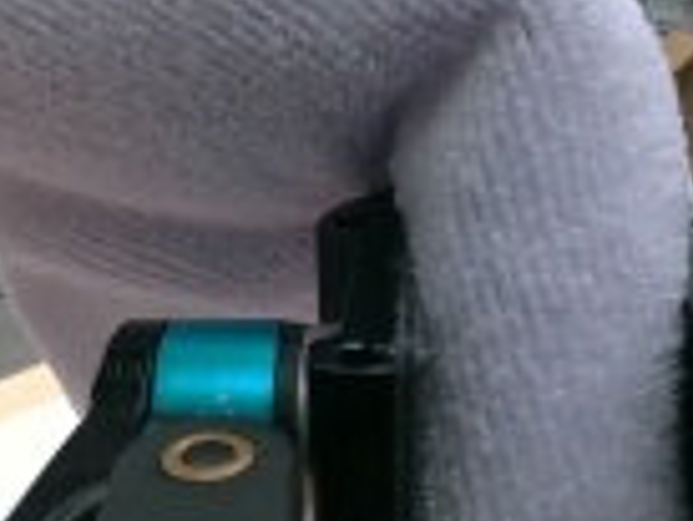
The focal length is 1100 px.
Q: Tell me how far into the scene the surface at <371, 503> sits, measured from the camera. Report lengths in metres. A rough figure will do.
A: 0.08
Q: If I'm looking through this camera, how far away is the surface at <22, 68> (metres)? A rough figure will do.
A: 0.09
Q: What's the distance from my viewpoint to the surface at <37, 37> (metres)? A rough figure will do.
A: 0.09
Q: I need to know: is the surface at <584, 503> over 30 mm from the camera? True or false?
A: true
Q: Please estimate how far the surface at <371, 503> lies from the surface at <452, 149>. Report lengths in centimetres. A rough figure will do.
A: 3
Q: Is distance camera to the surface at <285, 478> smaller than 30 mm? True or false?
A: false
